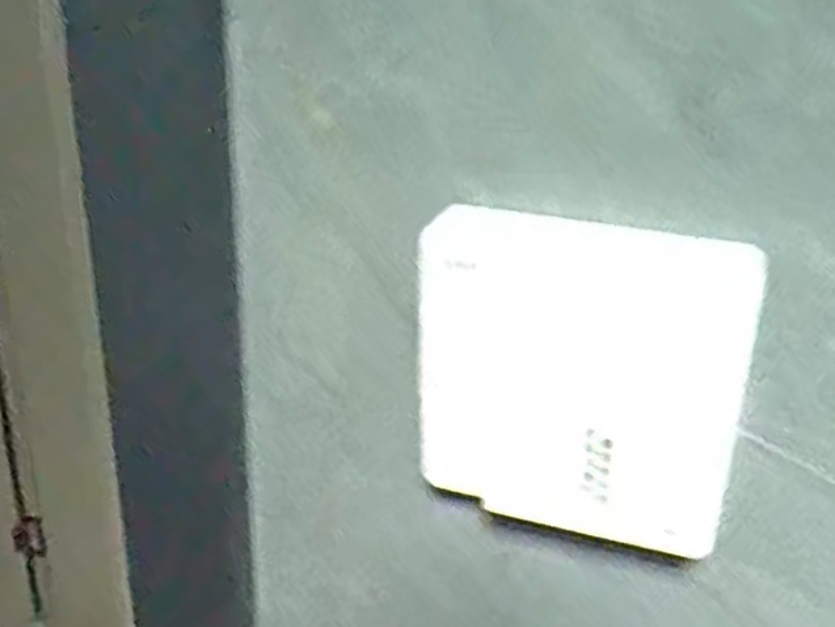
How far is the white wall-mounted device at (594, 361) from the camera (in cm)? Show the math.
Opposite edges: (596, 222), (598, 539)
True size ≈ 8.8 cm
Size in pixels = √((598 - 596)² + (539 - 222)²) = 317 px
Focal length ≈ 930 px
Distance = focal length · true size / size in pixels = 930 · 8.8 / 317 = 25.8 cm
